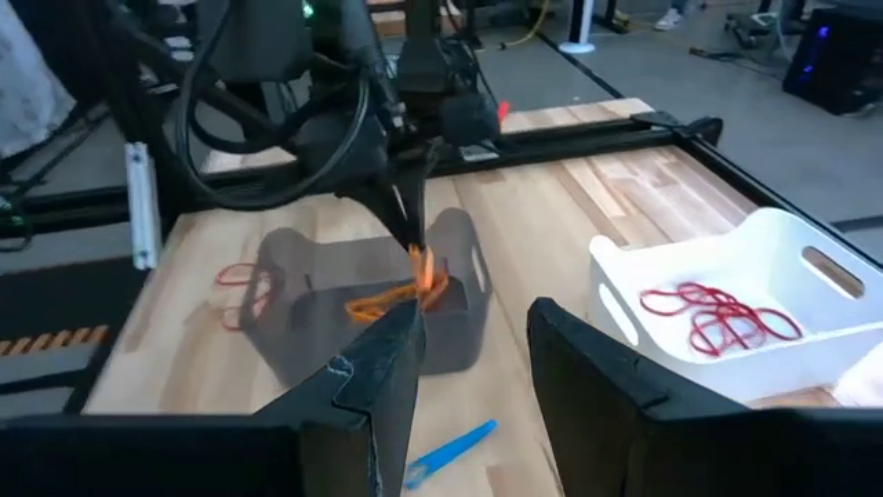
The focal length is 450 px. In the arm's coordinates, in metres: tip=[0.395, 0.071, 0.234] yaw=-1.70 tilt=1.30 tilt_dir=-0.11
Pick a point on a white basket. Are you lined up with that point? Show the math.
White basket: pixel (749, 262)
Where the gripper would land if lowered straight down: below the picture
Error right in the picture: about 0.270 m
Error up in the picture: about 0.261 m
Picture right, in the arm's axes = (cos(yaw), sin(yaw)) = (cos(-1.70), sin(-1.70)) = (-0.129, -0.992)
Picture up, in the arm's axes = (-sin(yaw), cos(yaw)) = (0.992, -0.129)
Move = error right * picture right + error up * picture up = 0.270 * (-0.129, -0.992) + 0.261 * (0.992, -0.129) = (0.224, -0.302) m
New position = tip + move = (0.395, 0.071) + (0.224, -0.302) = (0.619, -0.231) m
Length of the move = sqrt(0.224^2 + (-0.302)^2) = 0.376 m
Lined up (within 0.02 m)? 0.376 >= 0.02, so no
